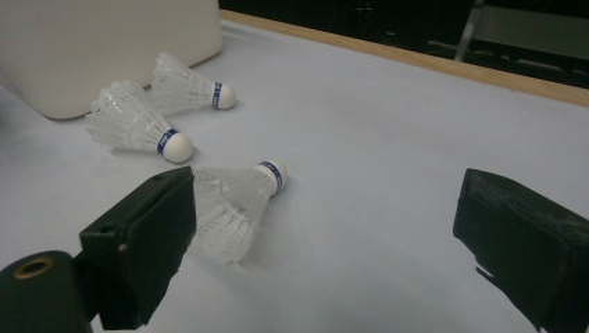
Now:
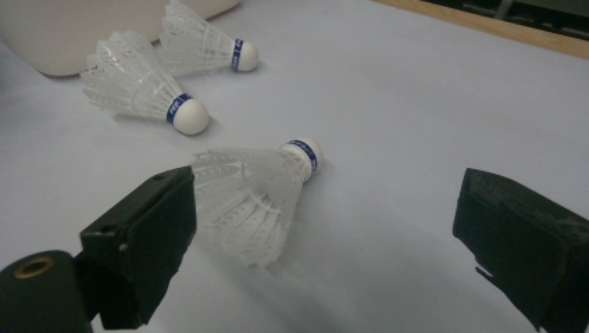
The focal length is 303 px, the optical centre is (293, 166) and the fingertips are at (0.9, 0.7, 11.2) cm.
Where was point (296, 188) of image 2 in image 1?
[263, 199]
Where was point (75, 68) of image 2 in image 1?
[77, 112]
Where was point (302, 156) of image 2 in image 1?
[268, 173]
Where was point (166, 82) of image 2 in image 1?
[156, 120]
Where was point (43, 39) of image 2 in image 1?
[52, 89]
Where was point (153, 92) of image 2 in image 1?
[146, 128]
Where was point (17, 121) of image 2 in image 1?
[25, 158]
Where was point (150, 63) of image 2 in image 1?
[144, 105]
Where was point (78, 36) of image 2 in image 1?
[81, 85]
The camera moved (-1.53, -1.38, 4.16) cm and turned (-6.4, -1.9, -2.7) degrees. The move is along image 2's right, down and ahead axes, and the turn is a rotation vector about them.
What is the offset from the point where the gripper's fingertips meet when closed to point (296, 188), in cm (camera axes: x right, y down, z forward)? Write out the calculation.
Same point in image 1: (263, 199)
Lens distortion: small
Corrected for the turn = (263, 199) rotated by (6.4, 1.9, 2.7) degrees = (273, 164)
Shift in y = 164 − 188 = -24 px
Pixels from centre = 164 − 166 = -2 px
Depth = (focal length × move down − pixels from centre × move ahead) ÷ shift = (303 × (-1.38) − (-2) × 4.16) ÷ (-24) = (-418.14 − (-8.32)) ÷ (-24) = -409.82 ÷ (-24) = 17.1 cm
Right of the camera = (x − centre x) × depth ÷ focal length = (296 − 293) × 17.1 ÷ 303 = 0.2 cm
Down from the camera = (y − centre y) × depth ÷ focal length = (188 − 166) × 17.1 ÷ 303 = 1.2 cm
Offset = (right, down, depth) − fingertips = (0.2, 1.2, 17.1) − (0.9, 0.7, 11.2) = (-0.7, 0.5, 5.9) cm
Between the fingers? no
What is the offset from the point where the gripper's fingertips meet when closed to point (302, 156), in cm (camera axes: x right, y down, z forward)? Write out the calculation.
Same point in image 1: (268, 173)
Lens distortion: small
Corrected for the turn = (268, 173) rotated by (6.4, 1.9, 2.7) degrees = (279, 138)
Shift in x = 279 − 302 = -23 px
Pixels from centre = 279 − 293 = -14 px
Depth = (focal length × move right − pixels from centre × move ahead) ÷ shift = (303 × (-1.53) − (-14) × 4.16) ÷ (-23) = (-463.59 − (-58.24)) ÷ (-23) = -405.35 ÷ (-23) = 17.6 cm
Right of the camera = (x − centre x) × depth ÷ focal length = (302 − 293) × 17.6 ÷ 303 = 0.5 cm
Down from the camera = (y − centre y) × depth ÷ focal length = (156 − 166) × 17.6 ÷ 303 = -0.6 cm
Offset = (right, down, depth) − fingertips = (0.5, -0.6, 17.6) − (0.9, 0.7, 11.2) = (-0.4, -1.3, 6.4) cm
Between the fingers? no
